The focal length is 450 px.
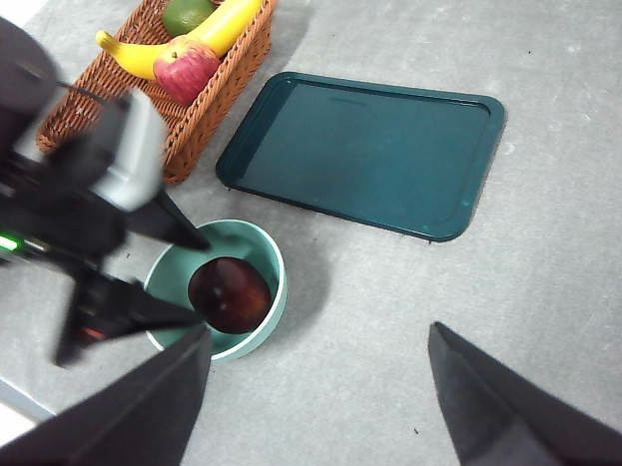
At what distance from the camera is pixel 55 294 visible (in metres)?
0.47

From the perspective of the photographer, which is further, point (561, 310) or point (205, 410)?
point (205, 410)

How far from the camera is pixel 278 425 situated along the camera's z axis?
1.134 ft

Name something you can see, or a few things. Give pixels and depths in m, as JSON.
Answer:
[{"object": "dark tray", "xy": [366, 151], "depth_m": 0.447}]

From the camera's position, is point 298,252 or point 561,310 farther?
point 298,252

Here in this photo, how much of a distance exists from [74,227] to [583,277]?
350mm

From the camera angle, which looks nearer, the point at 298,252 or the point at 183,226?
the point at 183,226

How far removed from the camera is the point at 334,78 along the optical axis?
0.51 m

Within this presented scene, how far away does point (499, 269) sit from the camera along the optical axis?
1.173 feet

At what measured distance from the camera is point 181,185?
19.57 inches

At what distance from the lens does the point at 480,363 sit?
0.10 meters

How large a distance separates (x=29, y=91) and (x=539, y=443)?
0.824 ft

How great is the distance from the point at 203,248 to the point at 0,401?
0.25 m

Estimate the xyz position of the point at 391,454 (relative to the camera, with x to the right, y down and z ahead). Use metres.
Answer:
(0.056, 0.155, 0.316)

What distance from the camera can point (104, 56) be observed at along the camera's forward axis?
1.773 feet

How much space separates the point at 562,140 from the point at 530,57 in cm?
10.9

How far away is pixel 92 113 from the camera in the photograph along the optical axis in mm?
540

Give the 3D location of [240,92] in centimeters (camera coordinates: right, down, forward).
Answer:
(-8.4, -16.8, 53.8)
